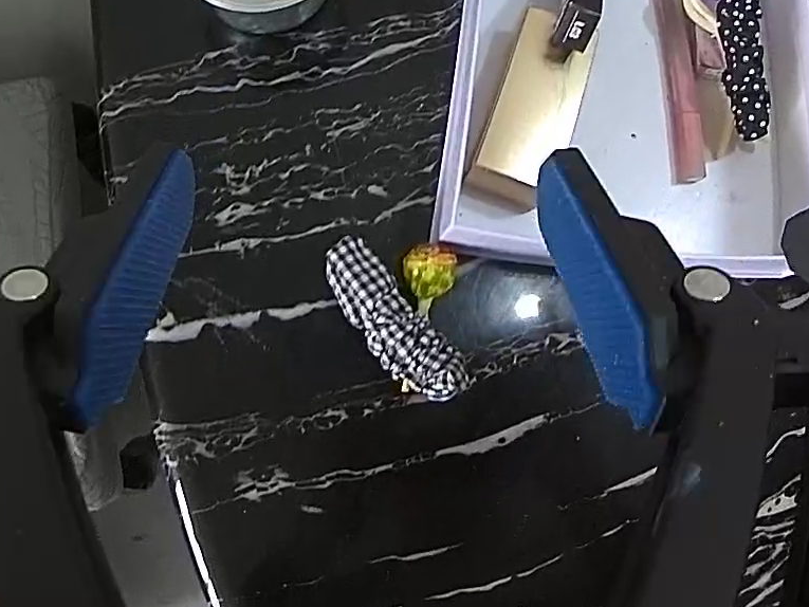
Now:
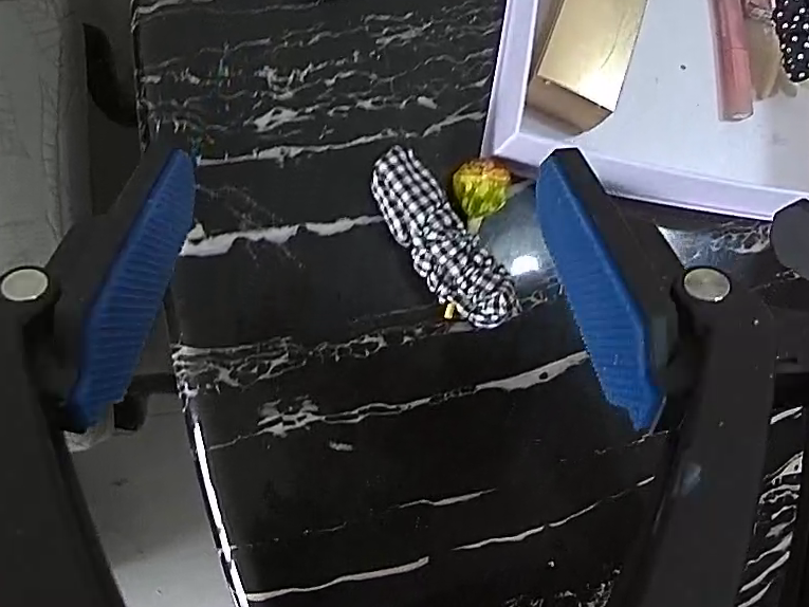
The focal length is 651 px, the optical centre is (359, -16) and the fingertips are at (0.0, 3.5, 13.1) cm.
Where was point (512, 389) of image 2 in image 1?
[470, 454]
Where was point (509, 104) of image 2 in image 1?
[450, 193]
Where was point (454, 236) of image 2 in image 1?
[401, 319]
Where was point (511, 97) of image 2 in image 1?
[452, 187]
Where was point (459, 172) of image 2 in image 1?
[407, 257]
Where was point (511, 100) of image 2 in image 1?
[451, 190]
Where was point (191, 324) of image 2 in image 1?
[168, 402]
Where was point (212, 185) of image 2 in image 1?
[179, 277]
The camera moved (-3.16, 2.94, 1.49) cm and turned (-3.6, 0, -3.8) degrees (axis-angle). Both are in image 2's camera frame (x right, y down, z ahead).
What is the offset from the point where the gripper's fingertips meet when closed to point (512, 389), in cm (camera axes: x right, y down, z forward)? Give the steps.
Same point in image 1: (470, 454)
Lens distortion: too large to triangulate
Depth ≈ 26.0 cm
Right of the camera ≈ 7.3 cm
Down from the camera ≈ 19.3 cm
From the fingertips = (right, down, depth) - fingertips = (7.3, 19.3, 26.0) - (0.0, 3.5, 13.1) = (7.3, 15.8, 12.9) cm
Between the fingers? no
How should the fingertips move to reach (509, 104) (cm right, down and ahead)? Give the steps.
Same point in image 1: (450, 193)
Lens distortion: small
Without the rotation = (450, 193) rotated by (3.6, 0, 3.8) degrees = (436, 154)
Disparity in x = 436 - 509 = -73 px
Pixels from centre = 436 - 359 = 77 px
Depth = (focal length * move right - pixels from centre * move ahead) / disparity = (651 * (-3.16) - 77 * 1.49) / (-73) = (-2057.16 - 114.73) / (-73) = -2171.89 / (-73) = 29.8 cm
Right of the camera ≈ 7.1 cm
Down from the camera ≈ 5.7 cm
From the fingertips = (right, down, depth) - fingertips = (7.1, 5.7, 29.8) - (0.0, 3.5, 13.1) = (7.1, 2.2, 16.7) cm
Between the fingers? no
